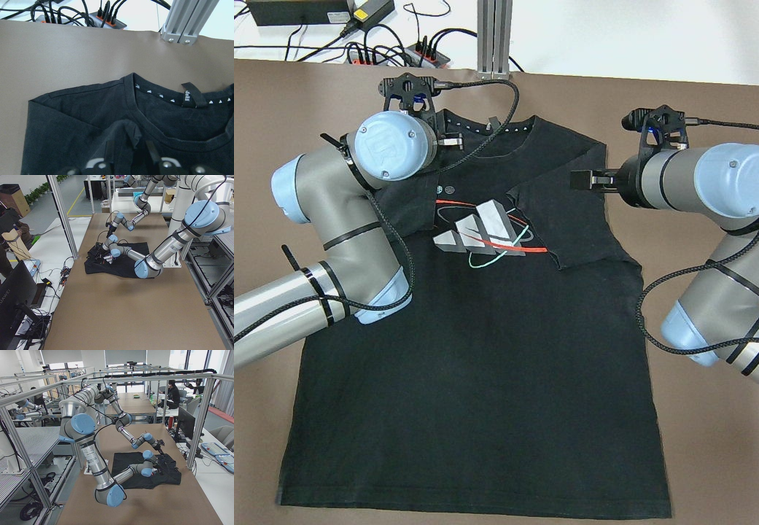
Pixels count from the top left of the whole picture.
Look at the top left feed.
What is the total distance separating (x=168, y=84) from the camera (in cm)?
28.6

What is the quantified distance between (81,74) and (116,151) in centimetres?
14.3

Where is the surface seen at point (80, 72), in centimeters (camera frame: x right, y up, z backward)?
(-6.2, 2.7, -28.5)

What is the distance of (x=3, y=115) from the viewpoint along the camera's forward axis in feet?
0.776

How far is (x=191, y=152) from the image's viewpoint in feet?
0.748

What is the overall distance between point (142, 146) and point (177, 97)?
11.4 cm

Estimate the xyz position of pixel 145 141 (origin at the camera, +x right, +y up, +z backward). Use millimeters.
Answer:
(26, -48, -153)

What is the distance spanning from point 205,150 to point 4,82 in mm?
316

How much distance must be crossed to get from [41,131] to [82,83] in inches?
3.63

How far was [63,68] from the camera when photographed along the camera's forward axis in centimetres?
28.7

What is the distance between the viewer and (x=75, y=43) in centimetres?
31.8

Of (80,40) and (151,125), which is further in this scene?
(80,40)

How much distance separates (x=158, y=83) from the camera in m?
0.285

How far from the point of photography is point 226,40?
356 mm

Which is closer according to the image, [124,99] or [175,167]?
[175,167]

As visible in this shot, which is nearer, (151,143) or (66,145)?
(151,143)

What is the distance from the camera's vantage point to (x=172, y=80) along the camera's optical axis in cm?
29.2
